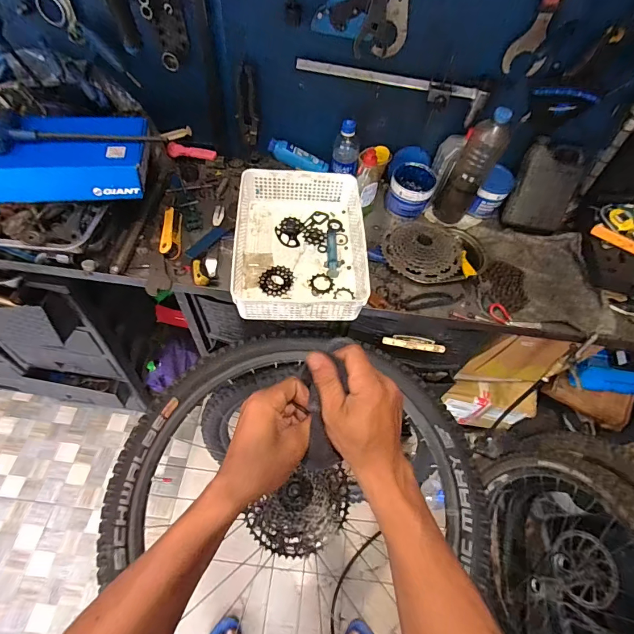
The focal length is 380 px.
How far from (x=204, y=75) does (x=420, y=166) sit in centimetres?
51.3

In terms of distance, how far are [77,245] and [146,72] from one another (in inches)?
15.39

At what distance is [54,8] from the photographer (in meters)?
0.716

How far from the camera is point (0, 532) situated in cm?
120.7

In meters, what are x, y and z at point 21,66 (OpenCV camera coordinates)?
(-0.602, -0.510, 0.770)

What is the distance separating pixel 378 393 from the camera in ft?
1.147

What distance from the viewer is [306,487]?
0.660 meters

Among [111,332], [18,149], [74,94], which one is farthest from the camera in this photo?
[111,332]

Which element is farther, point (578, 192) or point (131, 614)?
point (578, 192)

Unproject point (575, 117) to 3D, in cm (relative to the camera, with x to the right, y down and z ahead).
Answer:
(54.0, -41.6, 79.1)

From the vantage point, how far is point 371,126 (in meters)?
0.855

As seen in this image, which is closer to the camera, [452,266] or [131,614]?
[131,614]

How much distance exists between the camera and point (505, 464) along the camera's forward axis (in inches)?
46.80

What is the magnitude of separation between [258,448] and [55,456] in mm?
1391

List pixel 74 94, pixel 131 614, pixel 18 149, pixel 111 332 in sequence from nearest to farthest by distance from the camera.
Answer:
1. pixel 131 614
2. pixel 18 149
3. pixel 74 94
4. pixel 111 332

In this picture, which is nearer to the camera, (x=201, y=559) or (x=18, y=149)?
(x=201, y=559)

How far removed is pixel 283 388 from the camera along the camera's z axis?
0.374m

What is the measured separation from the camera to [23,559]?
1.187 metres

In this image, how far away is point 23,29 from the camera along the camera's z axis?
741 mm

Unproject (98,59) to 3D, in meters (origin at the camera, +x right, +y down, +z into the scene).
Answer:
(-0.451, -0.532, 0.781)

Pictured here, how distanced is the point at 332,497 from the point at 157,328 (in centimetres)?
94.3

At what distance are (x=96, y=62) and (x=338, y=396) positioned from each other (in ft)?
2.877

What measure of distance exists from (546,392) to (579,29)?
91.2 cm
